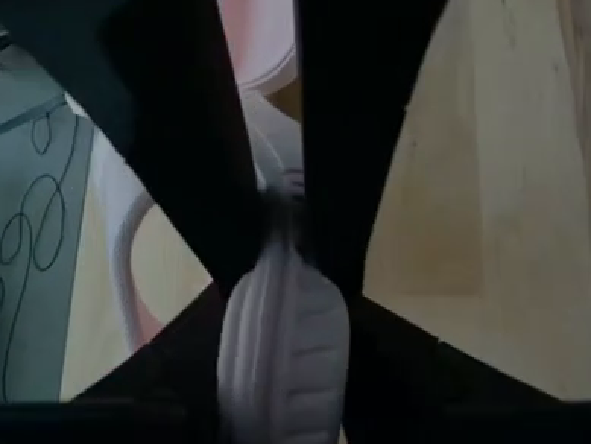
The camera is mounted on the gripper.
the spot at pixel (97,245) depth (centimeters) ... 38.5
the spot at pixel (237,163) depth (centimeters) ... 6.8
the spot at pixel (412,224) depth (centimeters) ... 29.2
the spot at pixel (38,210) depth (centimeters) ... 238.8
the spot at pixel (11,137) depth (centimeters) ... 280.3
the spot at pixel (14,358) depth (centimeters) ... 221.1
real distance the spot at pixel (412,224) to the spot at pixel (38,210) (centimeters) ... 251.5
